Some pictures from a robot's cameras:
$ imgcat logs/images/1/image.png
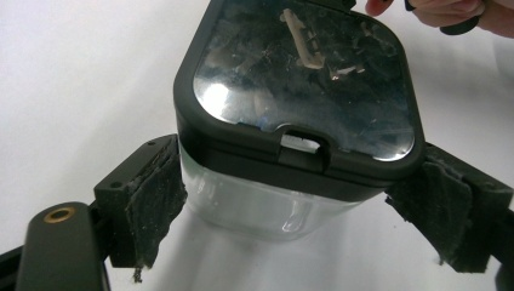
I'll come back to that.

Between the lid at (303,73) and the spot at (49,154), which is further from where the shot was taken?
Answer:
spot at (49,154)
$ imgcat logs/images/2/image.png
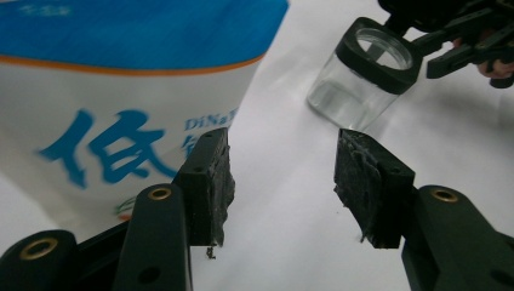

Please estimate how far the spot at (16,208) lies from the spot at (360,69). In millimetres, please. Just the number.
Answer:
269
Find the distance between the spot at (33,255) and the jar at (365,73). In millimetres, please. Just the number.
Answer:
235
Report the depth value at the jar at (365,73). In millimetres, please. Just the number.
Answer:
223
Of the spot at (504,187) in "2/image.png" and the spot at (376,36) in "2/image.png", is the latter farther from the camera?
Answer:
No.
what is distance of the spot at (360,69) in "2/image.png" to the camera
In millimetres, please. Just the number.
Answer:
223
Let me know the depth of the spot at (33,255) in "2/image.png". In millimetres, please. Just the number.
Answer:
54
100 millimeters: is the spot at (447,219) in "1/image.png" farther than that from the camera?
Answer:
No.
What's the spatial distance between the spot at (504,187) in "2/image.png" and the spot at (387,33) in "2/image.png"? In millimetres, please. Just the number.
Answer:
231
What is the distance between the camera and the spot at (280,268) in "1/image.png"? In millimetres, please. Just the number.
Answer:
133
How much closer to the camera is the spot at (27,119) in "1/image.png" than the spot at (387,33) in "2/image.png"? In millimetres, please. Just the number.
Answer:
107
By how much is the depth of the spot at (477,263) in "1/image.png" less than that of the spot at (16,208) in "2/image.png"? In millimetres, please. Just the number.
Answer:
94
